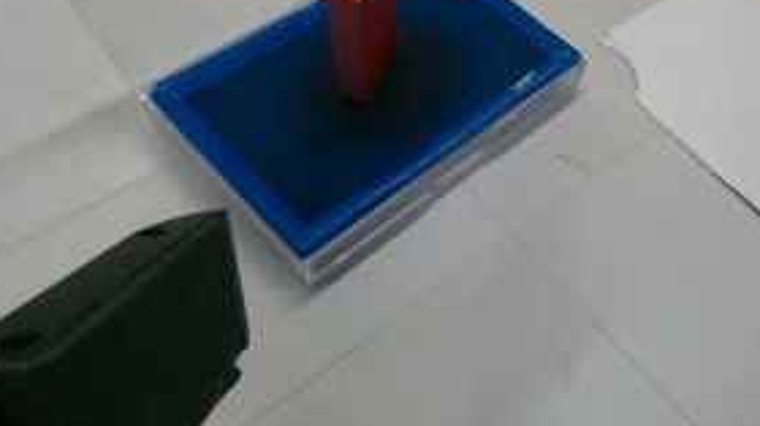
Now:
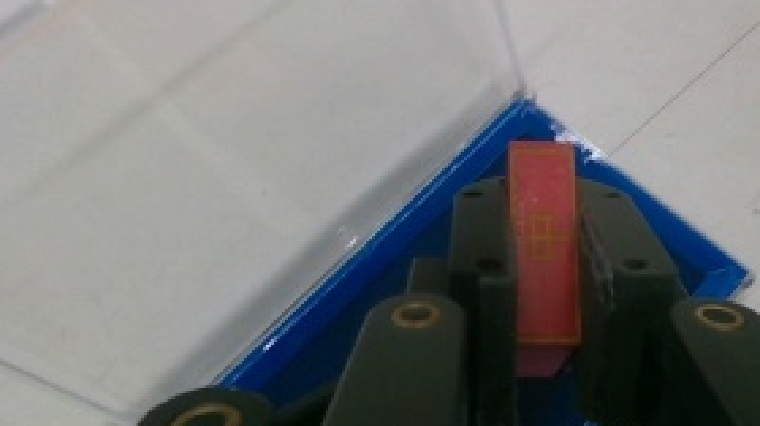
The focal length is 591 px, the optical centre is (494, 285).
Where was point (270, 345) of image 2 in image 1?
[232, 53]
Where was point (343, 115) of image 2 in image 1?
out of view
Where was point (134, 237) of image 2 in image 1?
[132, 3]
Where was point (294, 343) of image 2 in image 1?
[250, 57]
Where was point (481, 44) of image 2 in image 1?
out of view
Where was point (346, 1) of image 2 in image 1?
out of view
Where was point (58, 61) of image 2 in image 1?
out of view
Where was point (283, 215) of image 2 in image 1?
[250, 4]
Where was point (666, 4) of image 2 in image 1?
out of view
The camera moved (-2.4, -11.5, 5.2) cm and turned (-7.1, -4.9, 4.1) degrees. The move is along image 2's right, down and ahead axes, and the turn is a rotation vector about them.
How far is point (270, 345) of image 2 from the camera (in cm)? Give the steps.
In image 1: (232, 53)
Lens distortion: small
Without the rotation = (232, 53) rotated by (7.1, 4.9, -4.1) degrees = (259, -8)
Shift in y = -8 - 345 = -353 px
Pixels from centre = -8 - 285 = -293 px
Depth = (focal length * move down - pixels from centre * move ahead) / shift = (591 * (-11.5) - (-293) * 5.2) / (-353) = (-6796.5 - (-1523.6)) / (-353) = -5272.9 / (-353) = 14.9 cm
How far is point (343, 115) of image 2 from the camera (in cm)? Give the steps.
In image 1: out of view, so can't triangulate
Estimated depth ≈ 18.9 cm
